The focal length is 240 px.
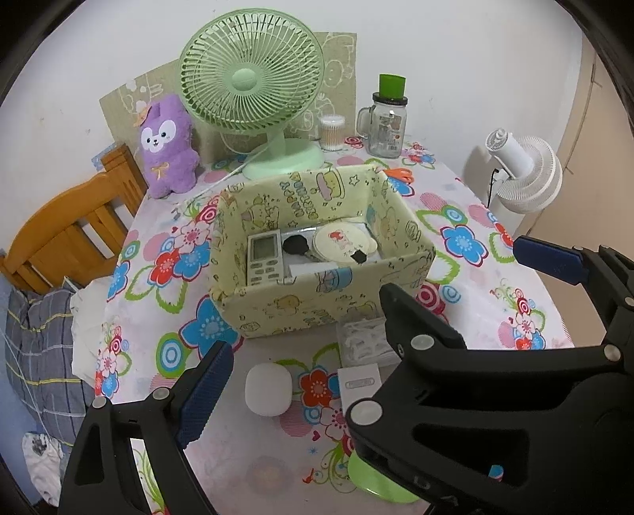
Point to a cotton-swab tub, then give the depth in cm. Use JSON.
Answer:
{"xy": [332, 133], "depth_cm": 45.7}

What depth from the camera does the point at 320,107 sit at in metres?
0.47

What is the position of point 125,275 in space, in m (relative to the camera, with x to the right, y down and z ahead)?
(-0.334, -0.002, 0.318)

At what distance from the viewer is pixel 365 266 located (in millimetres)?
185

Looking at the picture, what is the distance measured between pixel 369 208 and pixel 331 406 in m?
0.24

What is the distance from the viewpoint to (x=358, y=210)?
1.059ft

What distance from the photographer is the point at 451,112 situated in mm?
517

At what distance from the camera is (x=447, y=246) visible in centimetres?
32.1

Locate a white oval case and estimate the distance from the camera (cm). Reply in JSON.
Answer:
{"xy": [268, 390], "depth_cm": 21.0}

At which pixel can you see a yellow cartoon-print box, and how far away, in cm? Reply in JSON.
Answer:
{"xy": [317, 305], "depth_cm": 20.9}

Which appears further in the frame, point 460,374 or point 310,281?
point 310,281

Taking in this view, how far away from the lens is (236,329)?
0.732 ft

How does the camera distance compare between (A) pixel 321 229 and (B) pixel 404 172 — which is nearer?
(A) pixel 321 229

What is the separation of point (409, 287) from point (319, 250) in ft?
0.39

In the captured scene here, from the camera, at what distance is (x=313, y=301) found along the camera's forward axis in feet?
0.65

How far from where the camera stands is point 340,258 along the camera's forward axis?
290 millimetres

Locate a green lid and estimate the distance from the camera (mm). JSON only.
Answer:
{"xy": [392, 86], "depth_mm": 339}

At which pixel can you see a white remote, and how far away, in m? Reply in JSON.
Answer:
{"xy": [264, 258], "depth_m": 0.286}

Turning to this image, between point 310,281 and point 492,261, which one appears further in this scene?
point 492,261

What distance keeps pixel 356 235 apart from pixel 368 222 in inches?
1.07

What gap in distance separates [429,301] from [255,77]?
1.190ft

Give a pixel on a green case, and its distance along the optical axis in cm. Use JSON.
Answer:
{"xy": [373, 481], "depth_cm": 15.9}

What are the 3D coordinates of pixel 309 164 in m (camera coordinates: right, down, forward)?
(-0.021, -0.216, 0.435)
